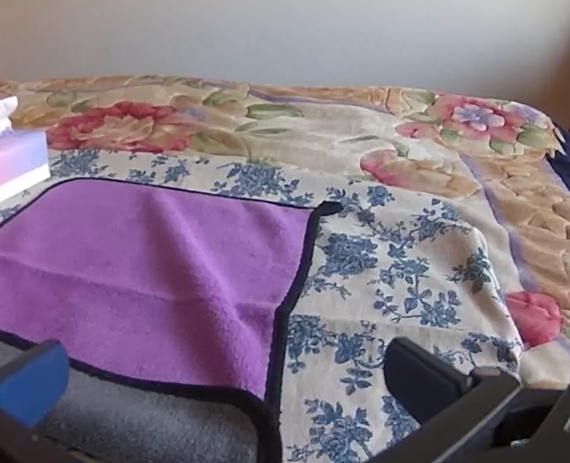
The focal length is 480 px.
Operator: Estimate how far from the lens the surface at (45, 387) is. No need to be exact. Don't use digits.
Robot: Ten centimetres.
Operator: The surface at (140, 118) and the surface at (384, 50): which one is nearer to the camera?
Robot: The surface at (140, 118).
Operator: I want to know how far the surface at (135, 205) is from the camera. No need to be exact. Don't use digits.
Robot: Forty-four centimetres.
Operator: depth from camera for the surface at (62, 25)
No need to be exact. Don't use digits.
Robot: One hundred sixty-two centimetres.
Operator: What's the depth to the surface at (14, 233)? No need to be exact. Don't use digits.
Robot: Thirty-seven centimetres.
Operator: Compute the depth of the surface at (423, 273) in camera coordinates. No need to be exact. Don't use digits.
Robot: Thirty-eight centimetres.
